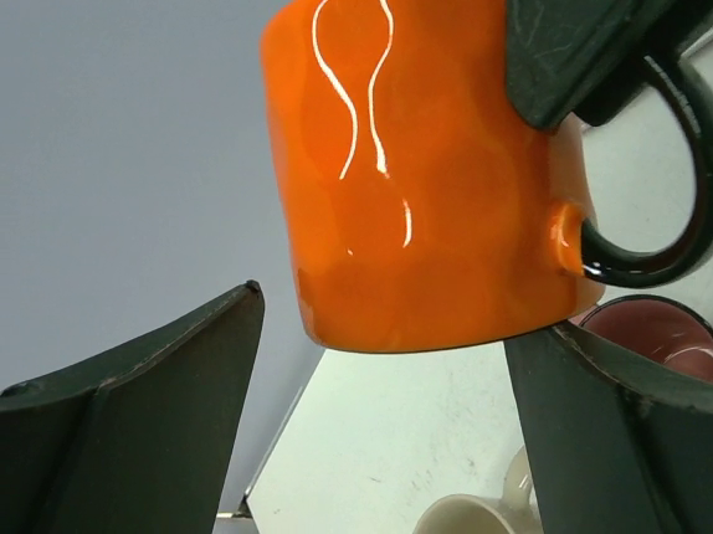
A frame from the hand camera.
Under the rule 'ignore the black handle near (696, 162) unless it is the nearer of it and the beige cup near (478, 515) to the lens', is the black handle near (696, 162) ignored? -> no
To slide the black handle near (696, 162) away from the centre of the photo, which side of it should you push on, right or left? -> left
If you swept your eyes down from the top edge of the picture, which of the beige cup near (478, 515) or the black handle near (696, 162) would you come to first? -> the black handle
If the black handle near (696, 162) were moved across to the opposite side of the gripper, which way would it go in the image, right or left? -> left
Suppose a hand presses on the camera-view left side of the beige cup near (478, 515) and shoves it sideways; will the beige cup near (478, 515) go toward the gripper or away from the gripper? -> away from the gripper
